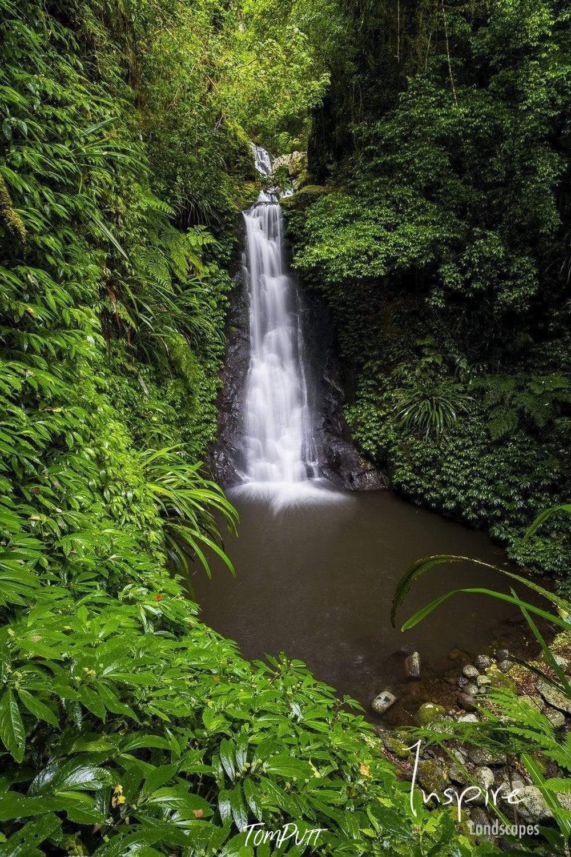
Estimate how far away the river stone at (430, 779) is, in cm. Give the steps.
Opposite edges: (429, 759), (429, 794)
Actual size ≈ 24.3 cm
Size in pixels = 794 − 759 = 35 px
Focal length ≈ 380 px
Distance = focal length × actual size / size in pixels = 380 × 24.3 / 35 = 263.8 cm
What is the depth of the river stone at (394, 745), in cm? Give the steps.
Opposite edges: (382, 737), (409, 757)
Actual size ≈ 25.2 cm
Size in pixels = √((409 − 382)² + (757 − 737)²) = 34 px
Distance = focal length × actual size / size in pixels = 380 × 25.2 / 34 = 281.6 cm
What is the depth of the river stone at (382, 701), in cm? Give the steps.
Opposite edges: (373, 711), (393, 693)
Actual size ≈ 22.7 cm
Size in pixels = √((393 − 373)² + (711 − 693)²) = 27 px
Distance = focal length × actual size / size in pixels = 380 × 22.7 / 27 = 319.5 cm
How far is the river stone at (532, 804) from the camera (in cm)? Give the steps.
Opposite edges: (524, 786), (541, 820)
Actual size ≈ 23.4 cm
Size in pixels = √((541 − 524)² + (820 − 786)²) = 38 px
Distance = focal length × actual size / size in pixels = 380 × 23.4 / 38 = 234.0 cm
